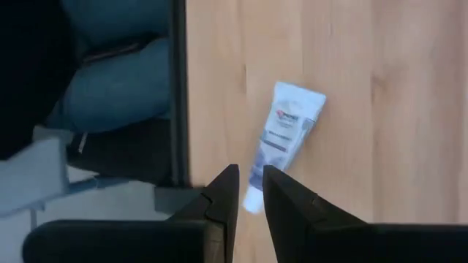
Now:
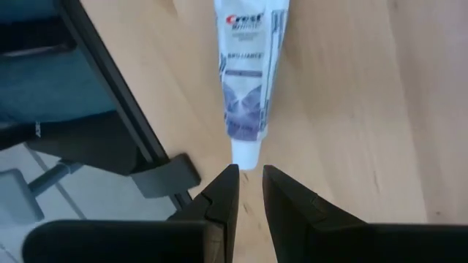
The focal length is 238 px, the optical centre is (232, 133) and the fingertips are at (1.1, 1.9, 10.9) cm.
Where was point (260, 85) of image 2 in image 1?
[283, 157]
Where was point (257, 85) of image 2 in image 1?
[280, 155]
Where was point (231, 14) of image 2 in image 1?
[281, 110]
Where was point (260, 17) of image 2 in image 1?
[298, 118]
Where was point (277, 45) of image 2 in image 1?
[302, 138]
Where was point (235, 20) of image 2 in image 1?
[282, 114]
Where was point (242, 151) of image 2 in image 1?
[254, 196]
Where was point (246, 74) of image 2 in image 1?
[276, 146]
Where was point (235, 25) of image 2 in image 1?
[281, 116]
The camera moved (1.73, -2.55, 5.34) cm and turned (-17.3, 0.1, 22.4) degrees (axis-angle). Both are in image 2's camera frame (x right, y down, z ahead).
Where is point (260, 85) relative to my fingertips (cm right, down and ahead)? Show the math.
In image 1: (283, 157)
Lens distortion: small
Corrected for the turn = (283, 157) rotated by (17.3, -0.1, -22.4) degrees = (275, 64)
Shift in y = 64 − 85 = -21 px
Pixels from centre = 64 − 133 = -69 px
Depth = (focal length × move down − pixels from centre × move ahead) / shift = (238 × (-2.55) − (-69) × 5.34) / (-21) = (-606.9 − (-368.46)) / (-21) = -238.44 / (-21) = 11.4 cm
Right of the camera = (x − centre x) × depth / focal length = (260 − 232) × 11.4 / 238 = 1.3 cm
Down from the camera = (y − centre y) × depth / focal length = (85 − 133) × 11.4 / 238 = -2.3 cm
Offset = (right, down, depth) − fingertips = (1.3, -2.3, 11.4) − (1.1, 1.9, 10.9) = (0.2, -4.2, 0.5) cm
Between the fingers? no
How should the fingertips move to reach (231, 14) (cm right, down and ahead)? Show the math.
In image 1: (281, 110)
Lens distortion: small
Corrected for the turn = (281, 110) rotated by (17.3, -0.1, -22.4) degrees = (257, 16)
Shift in x = 257 − 231 = 26 px
Pixels from centre = 257 − 232 = 25 px
Depth = (focal length × move right − pixels from centre × move ahead) / shift = (238 × 1.73 − 25 × 5.34) / 26 = (411.74 − 133.5) / 26 = 278.24 / 26 = 10.7 cm
Right of the camera = (x − centre x) × depth / focal length = (231 − 232) × 10.7 / 238 = 0.0 cm
Down from the camera = (y − centre y) × depth / focal length = (14 − 133) × 10.7 / 238 = -5.3 cm
Offset = (right, down, depth) − fingertips = (0.0, -5.3, 10.7) − (1.1, 1.9, 10.9) = (-1.1, -7.2, -0.2) cm
Between the fingers? no
